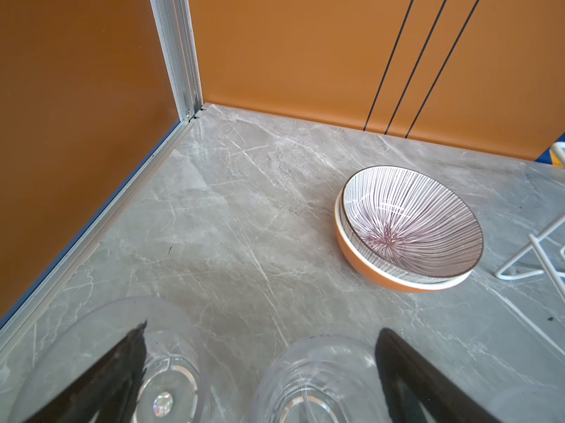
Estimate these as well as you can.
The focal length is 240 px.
**Distance of the spot at pixel (59, 381) from the lens?
(A) 383 millimeters (B) 255 millimeters (C) 170 millimeters**
(C)

**distance camera the spot at pixel (76, 217)
(A) 2143 millimeters (B) 261 millimeters (C) 1062 millimeters (D) 527 millimeters**
(B)

**I'm wondering how far the spot at pixel (497, 22) is from the spot at pixel (128, 167).
(A) 337 millimeters (B) 523 millimeters**
(B)

**depth of the spot at pixel (43, 251)
(A) 230 millimeters (B) 363 millimeters**
(A)

**Measure the straight-line distance from the spot at pixel (59, 381) to the spot at pixel (76, 217).
(A) 164 millimeters (B) 268 millimeters**
(A)

**How far is the spot at pixel (128, 167) from me, looking through this camera?
(A) 329 millimeters (B) 174 millimeters (C) 92 millimeters**
(A)

**what is distance of the spot at pixel (497, 22) to the camera
(A) 322 millimeters (B) 1549 millimeters (C) 706 millimeters (D) 147 millimeters**
(A)

